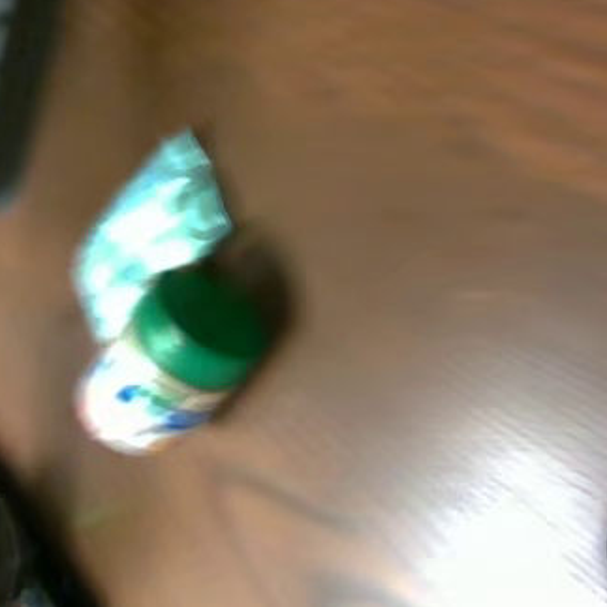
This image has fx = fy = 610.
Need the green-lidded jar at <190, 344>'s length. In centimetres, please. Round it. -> 11 cm
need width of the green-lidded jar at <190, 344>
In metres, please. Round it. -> 0.06 m
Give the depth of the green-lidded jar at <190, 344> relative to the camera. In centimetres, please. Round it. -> 29 cm
